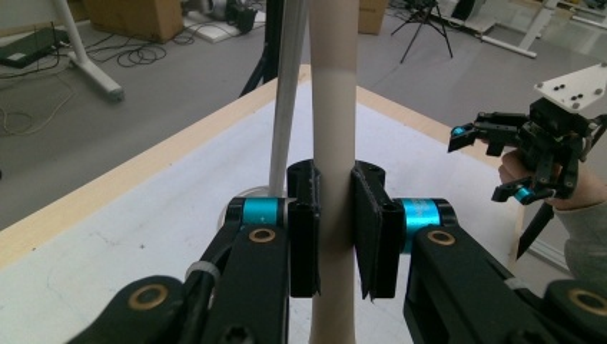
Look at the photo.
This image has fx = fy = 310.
how far away is the spot at pixel (93, 80) from the camera in this shot
Answer in a sentence. -> The spot at pixel (93, 80) sits about 164 cm away.
How far is the spot at pixel (428, 91) from me, looking through this camera? Tell me briefly. -> Close to 210 cm.
Measure the straight-line distance from the spot at pixel (517, 139) to the spot at pixel (93, 80). Tell me briefly. -> About 192 cm apart.
So is the spot at pixel (122, 142) further from the camera than 90 cm, would you say? (yes/no) -> yes
What depth would a depth sensor at the camera report for the spot at pixel (493, 222)? Tell me briefly. -> 51 cm or so.
Compute the depth of the spot at pixel (16, 78) in camera coordinates. Tell me briefly. -> Somewhere near 165 cm.
How far back from the lens is the spot at pixel (381, 108)? Answer in a sentence. -> Its depth is about 73 cm.
Is the spot at pixel (517, 139) nearer than 80 cm to the camera or not? (yes/no) -> yes
